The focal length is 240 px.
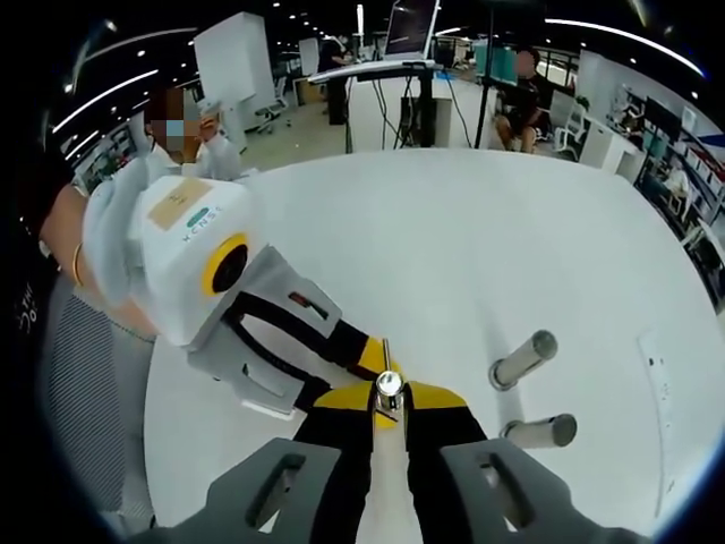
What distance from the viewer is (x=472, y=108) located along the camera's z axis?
1441 mm

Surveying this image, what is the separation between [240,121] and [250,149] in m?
0.548

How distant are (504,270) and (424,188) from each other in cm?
16.4

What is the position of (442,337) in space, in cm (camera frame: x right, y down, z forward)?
(5.2, 4.9, 18.4)

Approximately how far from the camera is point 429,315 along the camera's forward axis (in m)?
0.197

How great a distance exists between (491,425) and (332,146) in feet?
8.818

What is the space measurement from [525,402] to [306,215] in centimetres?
31.0

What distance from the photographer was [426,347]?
0.180 metres

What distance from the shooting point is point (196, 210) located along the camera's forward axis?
5.8 cm

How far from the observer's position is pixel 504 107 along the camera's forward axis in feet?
5.163

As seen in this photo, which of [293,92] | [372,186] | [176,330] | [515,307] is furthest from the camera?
[293,92]

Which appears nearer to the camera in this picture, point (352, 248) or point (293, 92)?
point (352, 248)

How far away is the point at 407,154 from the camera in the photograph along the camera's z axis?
15.47 inches

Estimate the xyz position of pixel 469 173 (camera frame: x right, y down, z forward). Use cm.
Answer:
(15.0, -16.7, 34.6)

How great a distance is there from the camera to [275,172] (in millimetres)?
386

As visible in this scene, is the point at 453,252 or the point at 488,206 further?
the point at 488,206

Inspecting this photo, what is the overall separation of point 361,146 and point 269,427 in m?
1.979

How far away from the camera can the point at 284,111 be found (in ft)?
11.880

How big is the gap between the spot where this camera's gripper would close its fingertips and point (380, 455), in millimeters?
60

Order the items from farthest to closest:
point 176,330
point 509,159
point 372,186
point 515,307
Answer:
1. point 509,159
2. point 372,186
3. point 515,307
4. point 176,330

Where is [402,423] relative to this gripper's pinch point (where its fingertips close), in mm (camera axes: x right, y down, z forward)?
(14, 41, 19)

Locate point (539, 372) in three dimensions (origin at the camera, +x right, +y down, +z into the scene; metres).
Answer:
(0.135, 0.080, 0.155)

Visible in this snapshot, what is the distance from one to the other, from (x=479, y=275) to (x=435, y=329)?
0.075 meters

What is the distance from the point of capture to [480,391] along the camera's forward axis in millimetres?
154

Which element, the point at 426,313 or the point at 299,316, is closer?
the point at 299,316

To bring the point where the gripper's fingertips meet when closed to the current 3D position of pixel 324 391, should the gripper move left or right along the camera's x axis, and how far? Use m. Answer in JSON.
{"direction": "left", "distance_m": 0.033}

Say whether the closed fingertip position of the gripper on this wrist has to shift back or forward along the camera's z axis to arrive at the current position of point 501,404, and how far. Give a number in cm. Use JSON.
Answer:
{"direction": "forward", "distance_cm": 2.0}
